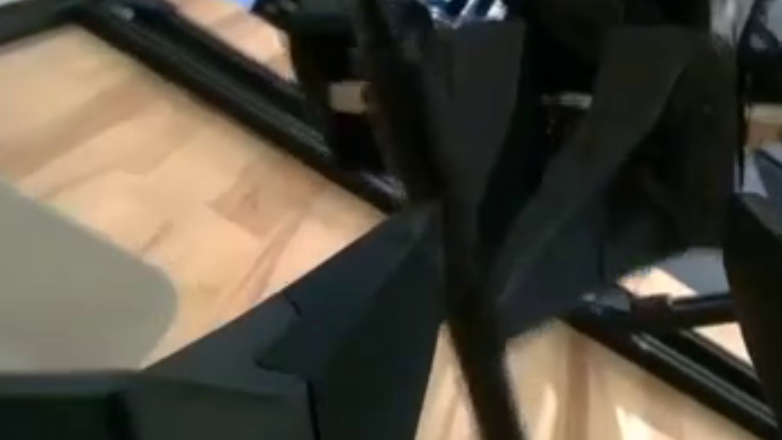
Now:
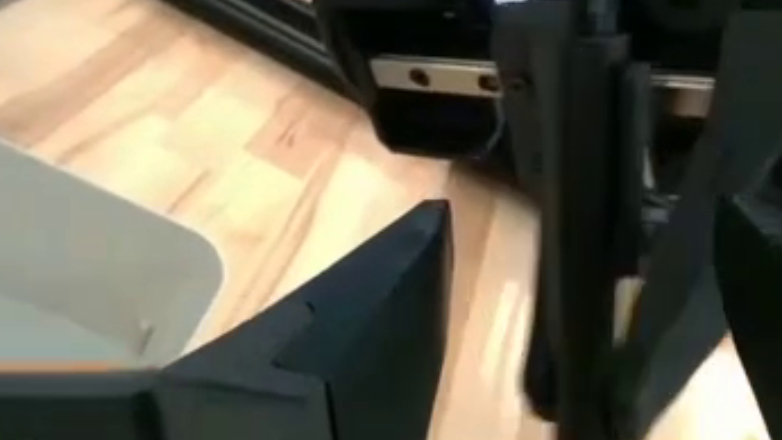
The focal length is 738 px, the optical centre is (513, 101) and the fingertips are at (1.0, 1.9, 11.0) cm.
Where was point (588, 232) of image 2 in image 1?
[499, 207]
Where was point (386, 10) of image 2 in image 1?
[342, 33]
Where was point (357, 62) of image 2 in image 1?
[318, 86]
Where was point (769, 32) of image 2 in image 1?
[638, 39]
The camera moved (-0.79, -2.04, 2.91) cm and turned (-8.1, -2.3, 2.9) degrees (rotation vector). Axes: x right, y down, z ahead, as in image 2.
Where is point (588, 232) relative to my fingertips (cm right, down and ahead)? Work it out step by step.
Match in image 1: (499, 207)
Lens distortion: small
Corrected for the turn = (499, 207) rotated by (8.1, 2.3, -2.9) degrees = (531, 102)
Parallax in y = 102 − 232 = -130 px
Pixels from centre = 102 − 101 = 1 px
Depth = (focal length × move down − pixels from centre × move ahead) / parallax = (738 × (-2.04) − 1 × 2.91) / (-130) = (-1505.52 − 2.91) / (-130) = -1508.43 / (-130) = 11.6 cm
Right of the camera = (x − centre x) × depth / focal length = (588 − 513) × 11.6 / 738 = 1.2 cm
Down from the camera = (y − centre y) × depth / focal length = (232 − 101) × 11.6 / 738 = 2.1 cm
Offset = (right, down, depth) − fingertips = (1.2, 2.1, 11.6) − (1.0, 1.9, 11.0) = (0.2, 0.2, 0.6) cm
Would the fingertips close on that exact spot? maybe
